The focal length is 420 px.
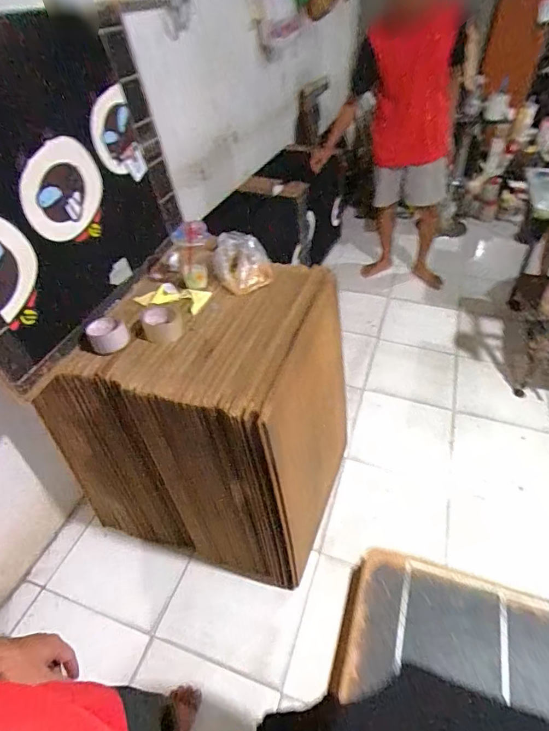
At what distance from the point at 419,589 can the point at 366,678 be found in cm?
10.7

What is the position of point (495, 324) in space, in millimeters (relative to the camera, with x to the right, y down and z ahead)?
(1209, -226, 2316)

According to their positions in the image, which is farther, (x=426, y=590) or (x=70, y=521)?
(x=70, y=521)

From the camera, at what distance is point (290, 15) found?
227.7 cm

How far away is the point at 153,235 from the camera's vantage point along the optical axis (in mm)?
1183

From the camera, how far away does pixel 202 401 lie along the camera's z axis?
86.9 cm

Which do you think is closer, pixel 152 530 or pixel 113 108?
pixel 113 108

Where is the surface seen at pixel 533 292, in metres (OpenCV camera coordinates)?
(1.437, -0.405, 2.352)

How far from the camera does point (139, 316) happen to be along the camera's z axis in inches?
41.52

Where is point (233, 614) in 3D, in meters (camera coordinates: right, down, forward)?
(-0.128, 0.780, 1.326)

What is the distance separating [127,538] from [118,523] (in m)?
0.07

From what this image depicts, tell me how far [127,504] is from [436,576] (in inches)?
43.84

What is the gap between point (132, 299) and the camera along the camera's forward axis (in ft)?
3.68

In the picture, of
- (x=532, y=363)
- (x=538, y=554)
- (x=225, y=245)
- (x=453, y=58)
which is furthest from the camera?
(x=453, y=58)

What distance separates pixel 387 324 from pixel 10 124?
6.528 feet

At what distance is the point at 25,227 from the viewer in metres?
0.90

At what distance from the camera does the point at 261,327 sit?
1.05 meters

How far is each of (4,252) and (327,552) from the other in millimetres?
1260

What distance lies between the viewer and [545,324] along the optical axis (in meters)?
1.84

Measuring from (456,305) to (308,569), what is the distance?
199.0cm

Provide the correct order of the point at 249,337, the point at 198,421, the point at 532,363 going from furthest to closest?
the point at 532,363 → the point at 249,337 → the point at 198,421

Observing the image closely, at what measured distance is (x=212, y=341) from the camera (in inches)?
40.00

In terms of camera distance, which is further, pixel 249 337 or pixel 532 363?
pixel 532 363
